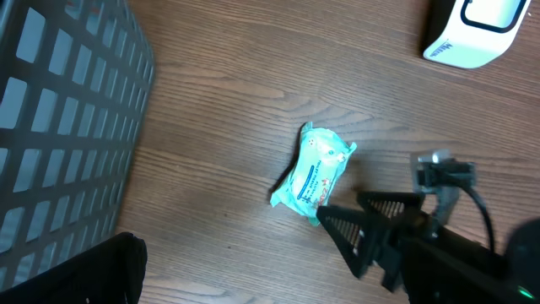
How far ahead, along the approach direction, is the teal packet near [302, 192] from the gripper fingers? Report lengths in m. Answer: 0.22 m.
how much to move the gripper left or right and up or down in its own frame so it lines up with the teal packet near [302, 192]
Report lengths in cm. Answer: It's 4 cm to the right and 13 cm down in the gripper's frame.
